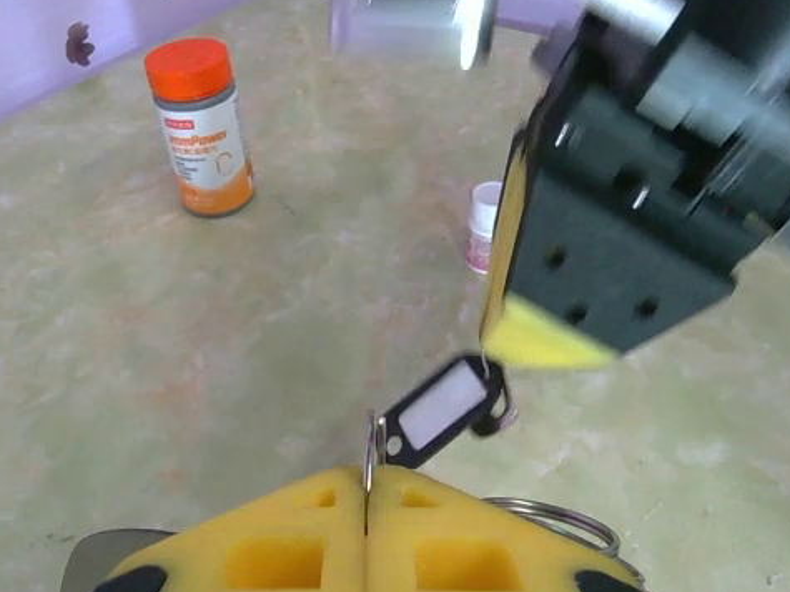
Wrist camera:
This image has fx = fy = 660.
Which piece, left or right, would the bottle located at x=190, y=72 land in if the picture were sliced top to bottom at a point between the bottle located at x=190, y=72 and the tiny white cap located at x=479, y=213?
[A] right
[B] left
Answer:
[B] left
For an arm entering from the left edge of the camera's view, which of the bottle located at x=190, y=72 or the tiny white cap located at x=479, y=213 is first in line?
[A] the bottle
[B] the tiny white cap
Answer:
[A] the bottle
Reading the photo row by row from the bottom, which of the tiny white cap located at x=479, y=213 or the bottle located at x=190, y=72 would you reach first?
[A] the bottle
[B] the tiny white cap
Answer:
[B] the tiny white cap
